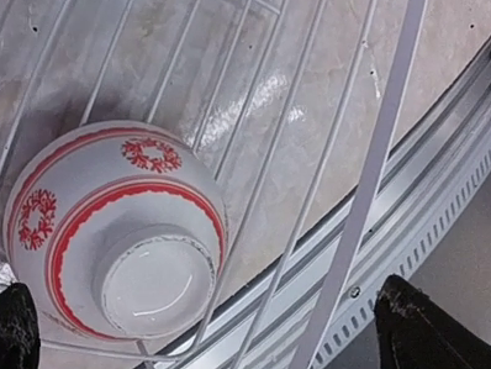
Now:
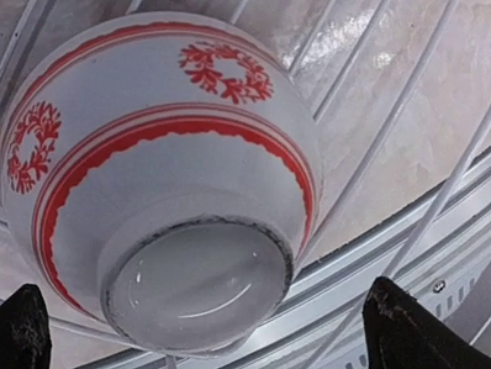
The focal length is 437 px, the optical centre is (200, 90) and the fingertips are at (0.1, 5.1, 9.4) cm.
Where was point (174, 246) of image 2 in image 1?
[138, 261]
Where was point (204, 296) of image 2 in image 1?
[162, 295]
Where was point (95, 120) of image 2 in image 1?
[78, 194]
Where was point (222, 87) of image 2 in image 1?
[150, 164]
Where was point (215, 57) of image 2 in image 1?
[142, 147]
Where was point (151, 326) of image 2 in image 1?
[133, 321]
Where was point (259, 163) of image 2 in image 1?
[180, 206]
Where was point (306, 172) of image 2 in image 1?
[212, 209]
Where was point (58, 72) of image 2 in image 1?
[45, 169]
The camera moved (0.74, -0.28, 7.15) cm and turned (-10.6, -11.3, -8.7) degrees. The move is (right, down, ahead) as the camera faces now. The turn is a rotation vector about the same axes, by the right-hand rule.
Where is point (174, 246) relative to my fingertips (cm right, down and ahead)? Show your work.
Same point in image 1: (138, 261)
Lens distortion: too large to triangulate
Estimated depth ≈ 9.2 cm
Right of the camera = (x - centre x) × depth / focal length = (174 - 200) × 9.2 / 437 = -0.5 cm
Down from the camera = (y - centre y) × depth / focal length = (246 - 90) × 9.2 / 437 = 3.3 cm
From the fingertips = (right, down, depth) - fingertips = (-0.5, 3.3, 9.2) - (0.1, 5.1, 9.4) = (-0.6, -1.8, -0.2) cm
Between the fingers? maybe
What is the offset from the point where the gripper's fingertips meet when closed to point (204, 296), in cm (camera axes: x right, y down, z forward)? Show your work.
Same point in image 1: (162, 295)
Lens distortion: large, but it has little effect on this depth
With the camera's turn undone = (162, 295) rotated by (10.6, 11.3, 8.7) degrees = (225, 202)
Disparity in y = 202 - 296 = -94 px
Pixels from centre = 202 - 90 = 112 px
Depth = (focal length × move down - pixels from centre × move ahead) / disparity = (437 × (-0.28) - 112 × 7.15) / (-94) = (-122.36 - 800.8) / (-94) = -923.16 / (-94) = 9.8 cm
Right of the camera ≈ 0.1 cm
Down from the camera ≈ 5.0 cm
From the fingertips = (right, down, depth) - fingertips = (0.1, 5.0, 9.8) - (0.1, 5.1, 9.4) = (0.0, -0.1, 0.4) cm
Between the fingers? yes
